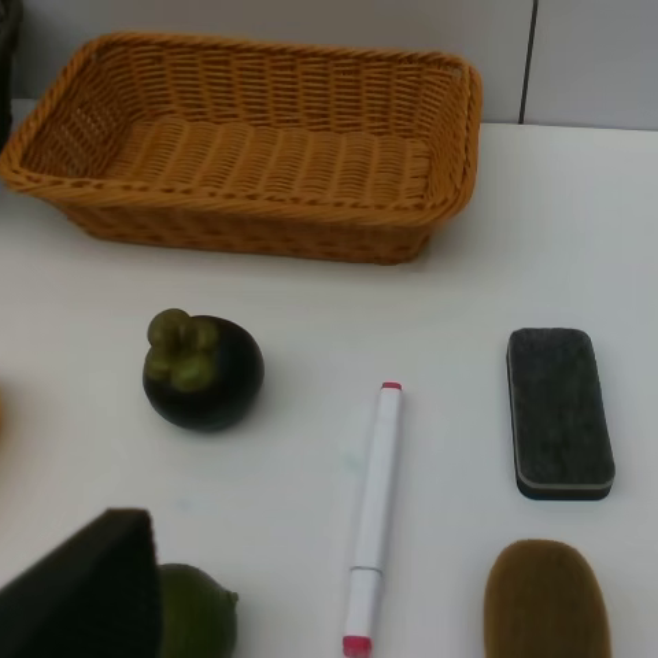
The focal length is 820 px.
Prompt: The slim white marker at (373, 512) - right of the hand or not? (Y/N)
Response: N

